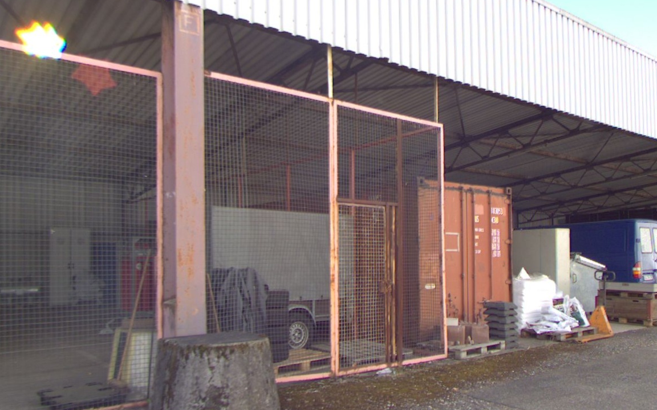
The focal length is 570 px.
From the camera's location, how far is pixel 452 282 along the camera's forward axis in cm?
911

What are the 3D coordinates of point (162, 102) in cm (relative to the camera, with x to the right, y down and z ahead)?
(-167, -98, 585)

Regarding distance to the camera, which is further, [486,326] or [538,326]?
[538,326]

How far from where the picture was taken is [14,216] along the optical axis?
17.4 m

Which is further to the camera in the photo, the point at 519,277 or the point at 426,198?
the point at 519,277

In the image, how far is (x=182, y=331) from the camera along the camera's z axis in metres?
5.40

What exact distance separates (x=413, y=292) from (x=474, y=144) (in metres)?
11.3

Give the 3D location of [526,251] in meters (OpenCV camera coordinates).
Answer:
(4.40, 0.99, 12.38)

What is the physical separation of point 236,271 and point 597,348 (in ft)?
18.6

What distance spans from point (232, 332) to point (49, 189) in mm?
14217

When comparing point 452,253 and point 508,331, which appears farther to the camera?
point 452,253

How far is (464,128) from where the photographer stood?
16.4 m

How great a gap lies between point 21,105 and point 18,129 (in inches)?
91.0

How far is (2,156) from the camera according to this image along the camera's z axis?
54.8ft

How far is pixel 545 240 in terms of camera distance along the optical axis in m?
12.0

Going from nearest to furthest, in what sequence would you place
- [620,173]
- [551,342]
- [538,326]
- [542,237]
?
[551,342] < [538,326] < [542,237] < [620,173]

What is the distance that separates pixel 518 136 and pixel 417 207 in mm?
10831

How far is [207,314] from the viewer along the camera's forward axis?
654cm

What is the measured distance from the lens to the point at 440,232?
7.96 m

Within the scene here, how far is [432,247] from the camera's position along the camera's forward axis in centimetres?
876

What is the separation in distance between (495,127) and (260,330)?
11934mm

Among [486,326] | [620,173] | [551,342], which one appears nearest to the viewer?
[486,326]

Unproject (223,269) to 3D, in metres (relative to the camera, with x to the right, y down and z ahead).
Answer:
(-1.20, 0.71, 6.49)
